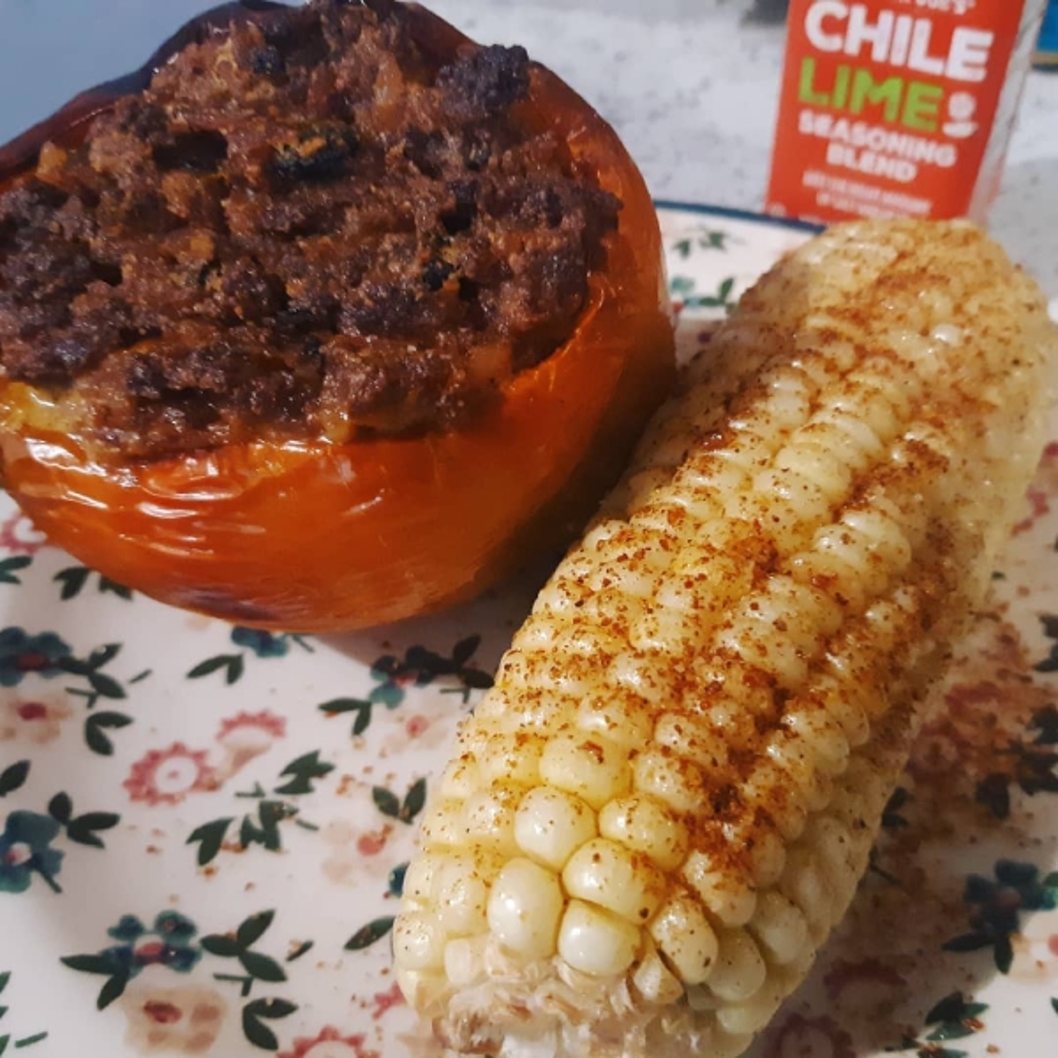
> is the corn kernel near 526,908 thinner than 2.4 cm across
yes
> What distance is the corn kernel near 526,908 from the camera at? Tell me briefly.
Close to 17.9 cm.
